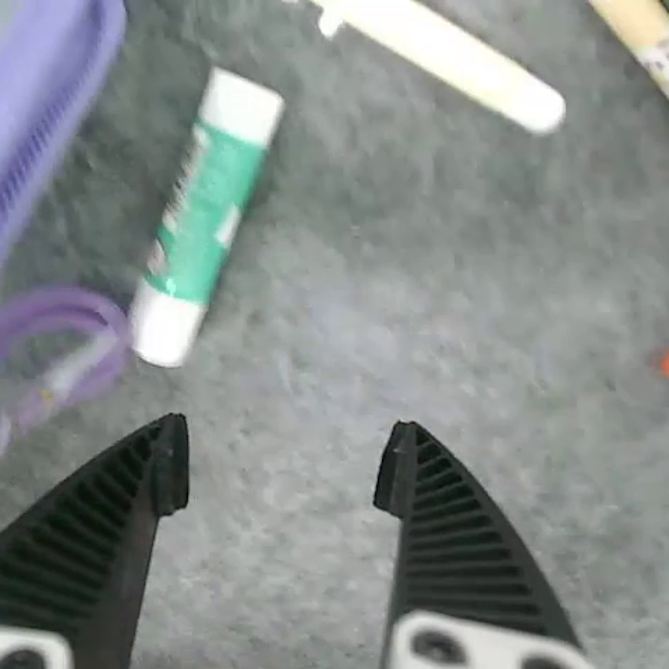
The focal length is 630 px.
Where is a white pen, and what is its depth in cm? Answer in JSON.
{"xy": [441, 56], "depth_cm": 16.3}
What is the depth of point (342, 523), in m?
0.235
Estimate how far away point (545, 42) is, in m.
0.170
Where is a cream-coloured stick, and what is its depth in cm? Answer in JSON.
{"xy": [650, 35], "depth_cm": 16.2}
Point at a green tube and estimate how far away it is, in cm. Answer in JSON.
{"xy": [204, 216], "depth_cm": 17.0}
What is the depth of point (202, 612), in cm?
25.4
